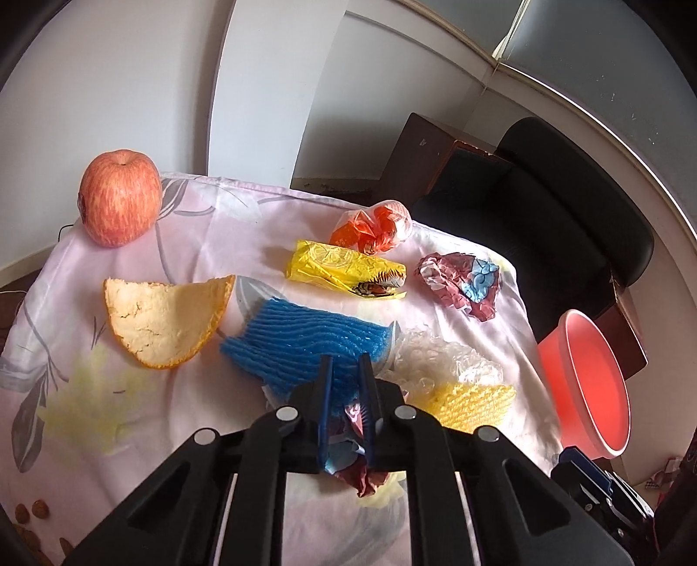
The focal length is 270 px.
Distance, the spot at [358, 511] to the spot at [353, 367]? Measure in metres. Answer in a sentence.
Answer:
From the spot at [358, 511] to the spot at [353, 367] it is 0.091 metres.
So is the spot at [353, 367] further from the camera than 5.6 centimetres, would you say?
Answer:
yes
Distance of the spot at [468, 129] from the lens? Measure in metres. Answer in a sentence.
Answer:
Seen from the camera, the spot at [468, 129] lies at a depth of 1.208 metres.
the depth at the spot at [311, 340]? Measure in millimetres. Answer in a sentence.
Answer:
The range from the camera to the spot at [311, 340] is 147 millimetres.
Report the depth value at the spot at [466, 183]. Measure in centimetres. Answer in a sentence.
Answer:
In this image, the depth of the spot at [466, 183] is roughly 75.4 centimetres.
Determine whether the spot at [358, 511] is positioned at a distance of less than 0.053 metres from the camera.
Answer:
no
